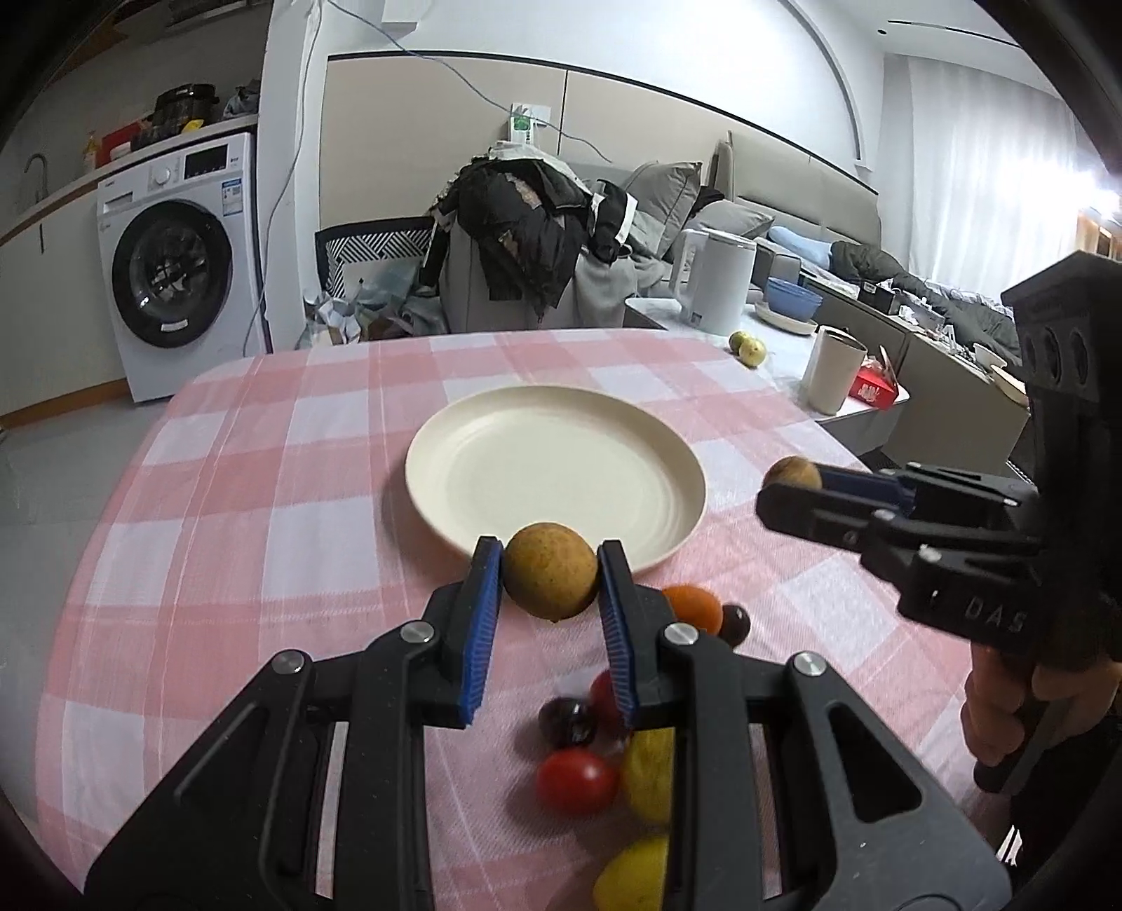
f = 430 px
**Question:** If the photo is rotated 90 degrees clockwise, which ends up farther left: the small round brown fruit at <547, 561> or the kettle?
**Answer:** The small round brown fruit

**Question:** Rebuilding this photo as paper cutout layers, should the kettle be placed in front of the small round brown fruit at <547, 561>?
**Answer:** No

